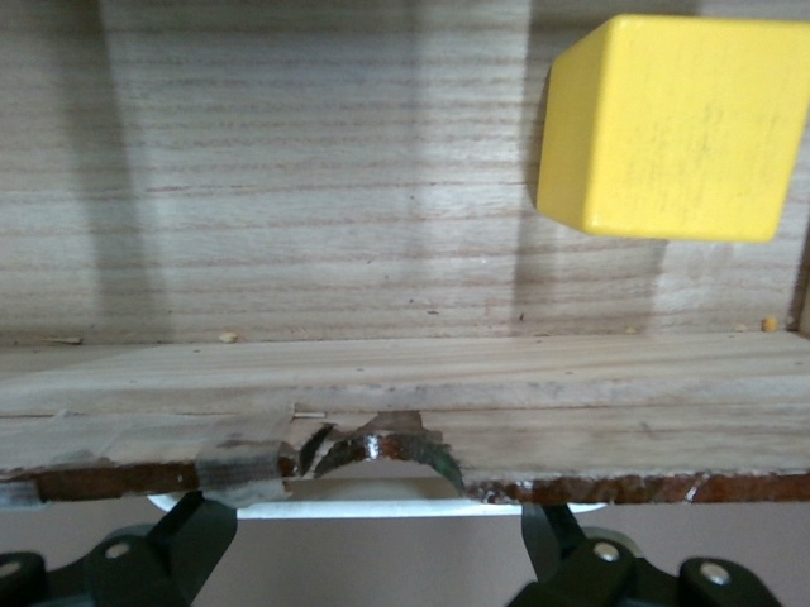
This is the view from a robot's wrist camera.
[request] How distant is the handle seen at 380,508 from the gripper fingertips? (in mm)
[reply] 47mm in a straight line.
[request] how much to nudge the hand left or right for the drawer seen at 317,228
(in mm)
[reply] Roughly 23mm to the left.
[request] Would you need to slide right to line up with the block seen at 670,125? Write 1 for yes and 0 for no.
[reply] 1
